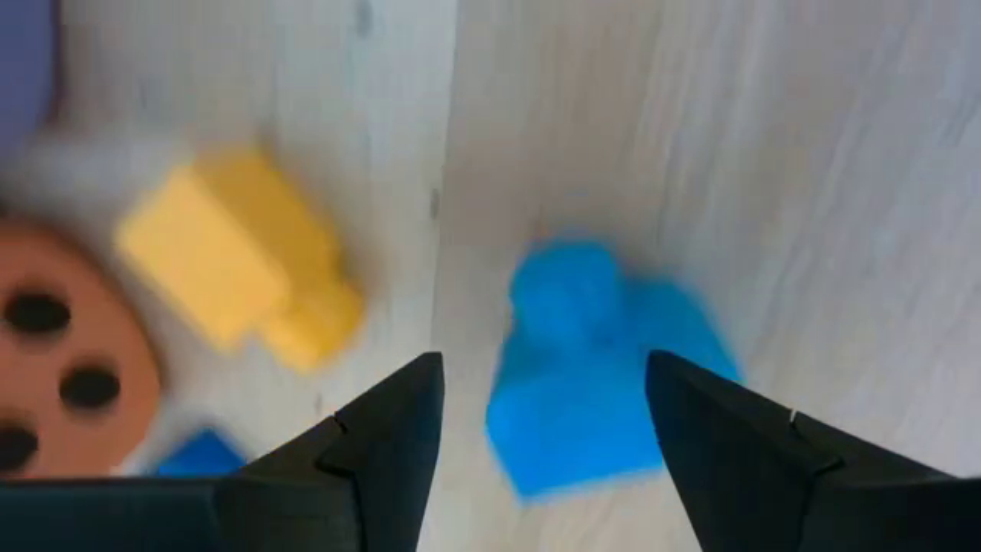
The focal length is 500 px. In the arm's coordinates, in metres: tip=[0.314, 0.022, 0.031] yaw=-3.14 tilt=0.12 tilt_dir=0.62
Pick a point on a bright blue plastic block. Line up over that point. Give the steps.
Bright blue plastic block: at (590, 368)
Where the gripper would land: (540, 367)
Offset right in the image ≈ 0.011 m
Offset up in the image ≈ 0.001 m
Image right, in the arm's axes = (cos(yaw), sin(yaw)) = (cos(-3.14), sin(-3.14)) = (-1.000, -0.002)
Image up, in the arm's axes = (-sin(yaw), cos(yaw)) = (0.002, -1.000)
Move = offset right × image right + offset up × image up = 0.011 × (-1.000, -0.002) + 0.001 × (0.002, -1.000) = (-0.011, -0.001) m
Goal = tip + move = (0.314, 0.022) + (-0.011, -0.001) = (0.303, 0.021) m
Length of the move = √((-0.011)² + (-0.001)²) = 0.011 m
Lined up before moving (within 0.02 m)? 0.011 < 0.02, so yes
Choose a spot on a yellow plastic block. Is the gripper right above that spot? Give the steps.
Yellow plastic block: at (244, 262)
Where the gripper would land: (540, 367)
Offset right in the image ≈ -0.076 m
Offset up in the image ≈ 0.015 m
Image right, in the arm's axes = (cos(yaw), sin(yaw)) = (cos(-3.14), sin(-3.14)) = (-1.000, -0.002)
Image up, in the arm's axes = (-sin(yaw), cos(yaw)) = (0.002, -1.000)
Move = offset right × image right + offset up × image up = -0.076 × (-1.000, -0.002) + 0.015 × (0.002, -1.000) = (0.076, -0.015) m
Goal = tip + move = (0.314, 0.022) + (0.076, -0.015) = (0.390, 0.007) m
Length of the move = √(0.076² + (-0.015)²) = 0.077 m
Lined up (within 0.02 m)? 0.077 ≥ 0.02, so no
